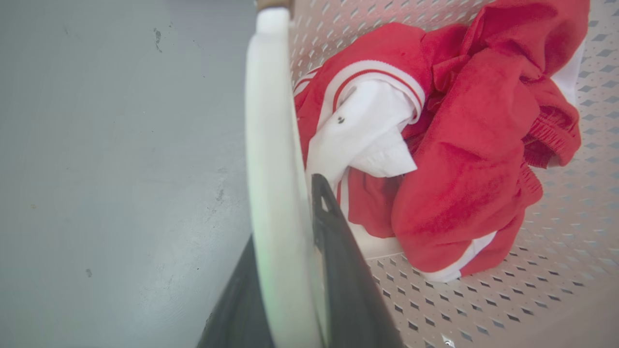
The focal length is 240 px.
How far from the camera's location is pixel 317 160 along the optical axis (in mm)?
145

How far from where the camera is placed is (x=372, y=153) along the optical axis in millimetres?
152

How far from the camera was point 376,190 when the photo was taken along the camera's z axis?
0.208 m

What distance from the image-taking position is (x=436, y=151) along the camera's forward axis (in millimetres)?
162

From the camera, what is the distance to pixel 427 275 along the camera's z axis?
0.201 meters

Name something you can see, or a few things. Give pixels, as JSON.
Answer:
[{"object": "loop handle", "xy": [271, 120]}]
